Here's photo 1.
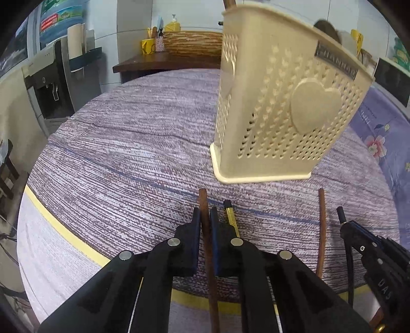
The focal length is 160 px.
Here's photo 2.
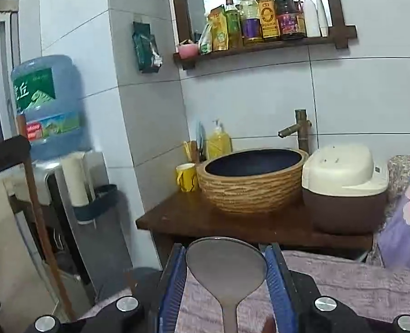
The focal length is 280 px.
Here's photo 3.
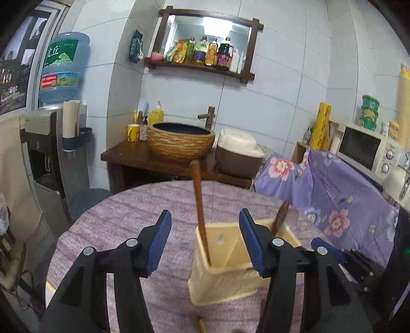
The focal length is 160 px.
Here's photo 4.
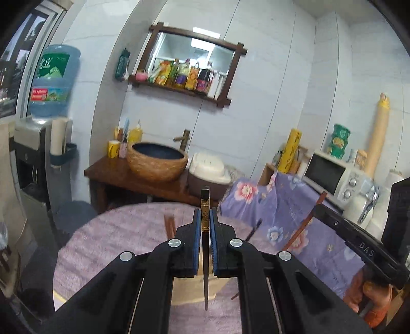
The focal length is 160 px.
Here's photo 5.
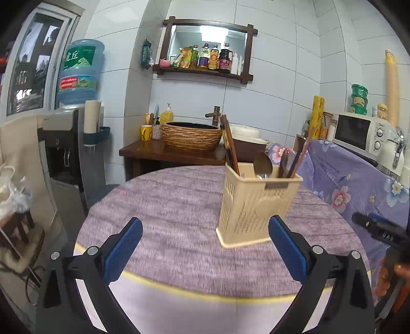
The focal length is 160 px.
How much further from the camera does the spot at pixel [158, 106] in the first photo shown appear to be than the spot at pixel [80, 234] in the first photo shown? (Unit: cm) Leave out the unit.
15
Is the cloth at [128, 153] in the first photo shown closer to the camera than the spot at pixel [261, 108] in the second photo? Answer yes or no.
Yes.
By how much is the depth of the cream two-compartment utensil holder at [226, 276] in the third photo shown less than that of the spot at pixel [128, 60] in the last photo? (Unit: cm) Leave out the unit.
52
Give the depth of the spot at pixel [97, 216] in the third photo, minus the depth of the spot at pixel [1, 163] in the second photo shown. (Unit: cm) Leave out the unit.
18
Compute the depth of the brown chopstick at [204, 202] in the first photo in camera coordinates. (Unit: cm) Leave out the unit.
14
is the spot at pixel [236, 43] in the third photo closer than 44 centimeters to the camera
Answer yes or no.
No.
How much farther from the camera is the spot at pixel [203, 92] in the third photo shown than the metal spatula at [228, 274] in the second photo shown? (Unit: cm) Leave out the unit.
88
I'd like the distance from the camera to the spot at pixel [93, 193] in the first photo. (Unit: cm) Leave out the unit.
14
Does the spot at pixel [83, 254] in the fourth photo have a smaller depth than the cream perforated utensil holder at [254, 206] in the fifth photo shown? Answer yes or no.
No.
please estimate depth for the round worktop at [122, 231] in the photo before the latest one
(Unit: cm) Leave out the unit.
45
